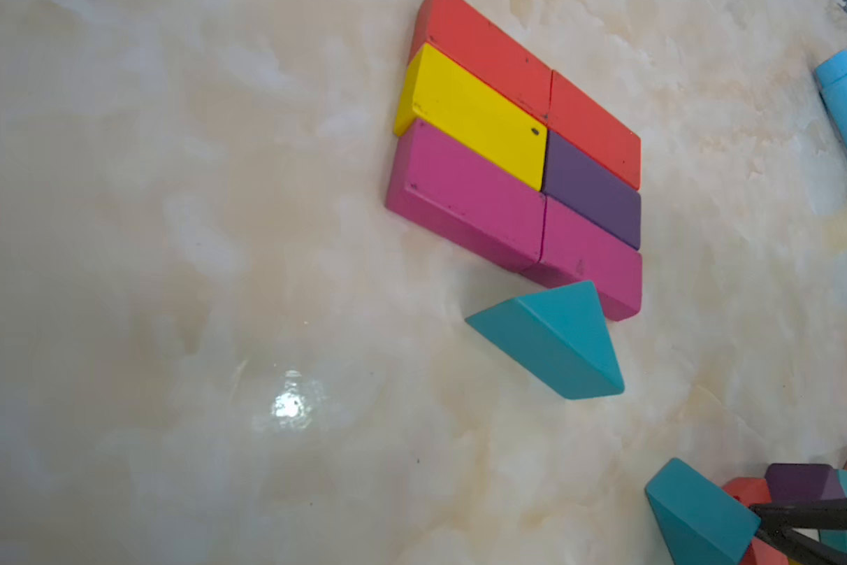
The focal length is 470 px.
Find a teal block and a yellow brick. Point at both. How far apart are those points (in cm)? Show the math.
Teal block: pixel (706, 524), depth ≈ 19.6 cm
Yellow brick: pixel (446, 96), depth ≈ 16.8 cm
Offset across the image ≈ 18.8 cm
Depth offset = 19.6 - 16.8 = 2.8 cm
Total distance = sqrt(offset across the image^2 + depth offset^2) = sqrt(18.8^2 + 2.8^2) = 19.0 cm
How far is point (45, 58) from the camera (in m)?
0.118
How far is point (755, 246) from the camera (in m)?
0.311
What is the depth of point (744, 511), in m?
0.200
